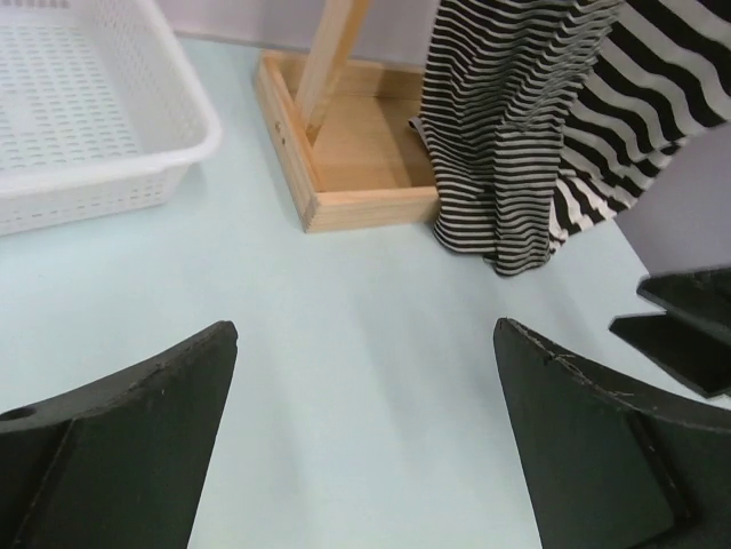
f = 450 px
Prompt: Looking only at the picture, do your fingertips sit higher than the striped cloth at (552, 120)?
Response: no

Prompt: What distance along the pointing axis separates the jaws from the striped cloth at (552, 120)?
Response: around 338 millimetres

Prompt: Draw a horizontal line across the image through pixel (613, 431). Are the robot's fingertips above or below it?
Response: above

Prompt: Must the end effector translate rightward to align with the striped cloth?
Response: yes

